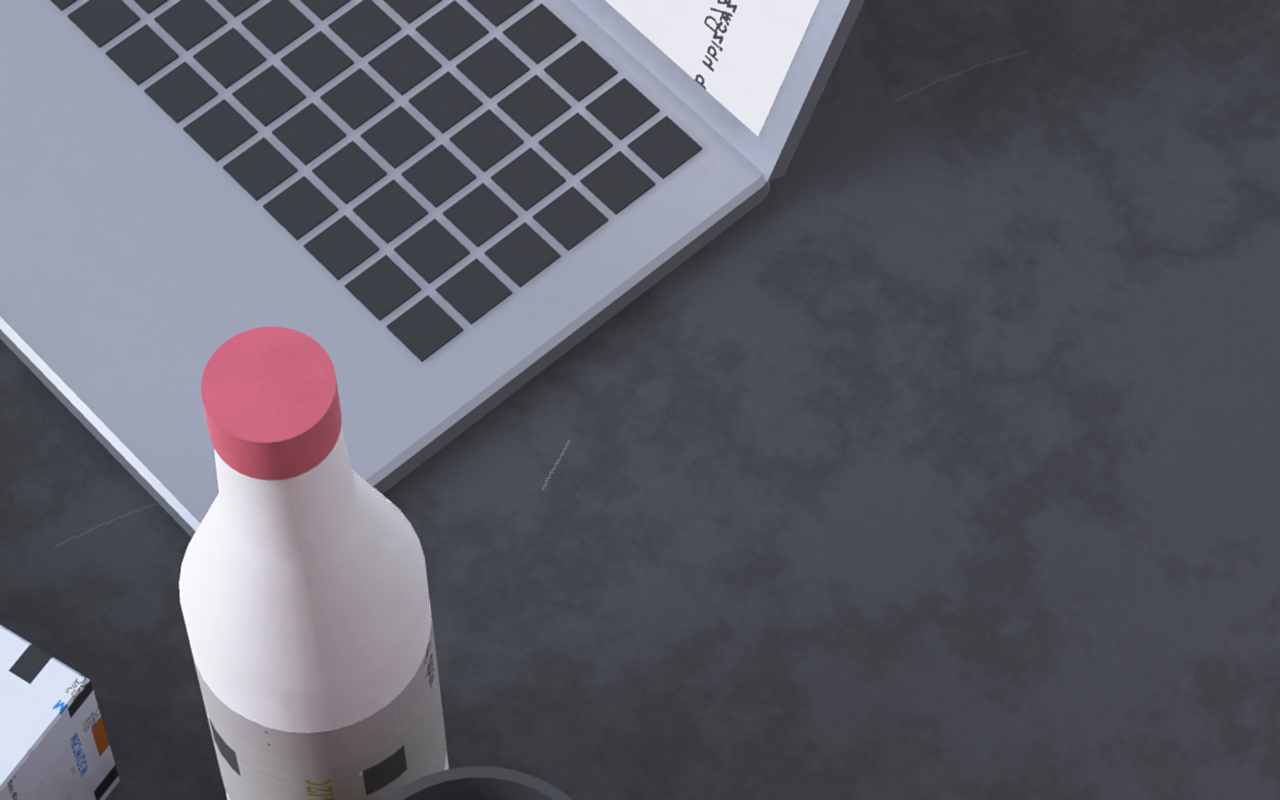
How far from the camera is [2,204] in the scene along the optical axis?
3.647 feet

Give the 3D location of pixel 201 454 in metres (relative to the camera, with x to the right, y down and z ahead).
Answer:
(-0.126, 0.016, 1.068)

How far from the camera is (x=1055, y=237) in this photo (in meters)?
1.118

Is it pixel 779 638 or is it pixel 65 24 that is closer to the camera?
pixel 779 638

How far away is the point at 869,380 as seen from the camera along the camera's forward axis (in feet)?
3.587

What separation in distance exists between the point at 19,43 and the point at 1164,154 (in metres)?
0.352

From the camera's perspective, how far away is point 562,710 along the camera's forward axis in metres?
1.039

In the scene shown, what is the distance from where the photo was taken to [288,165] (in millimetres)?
1117

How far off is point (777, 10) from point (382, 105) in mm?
126

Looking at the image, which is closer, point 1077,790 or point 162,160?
point 1077,790

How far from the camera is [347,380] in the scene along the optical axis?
108.0 centimetres

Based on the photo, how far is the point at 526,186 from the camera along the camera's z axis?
3.651 ft

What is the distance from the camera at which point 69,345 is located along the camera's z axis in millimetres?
1086

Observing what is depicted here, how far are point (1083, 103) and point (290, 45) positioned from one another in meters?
0.244

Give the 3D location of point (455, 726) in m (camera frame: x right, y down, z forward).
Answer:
(-0.051, 0.091, 1.037)

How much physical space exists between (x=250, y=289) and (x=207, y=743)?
14.2 centimetres

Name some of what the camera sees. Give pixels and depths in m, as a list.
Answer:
- bottle (305, 592): 0.869 m
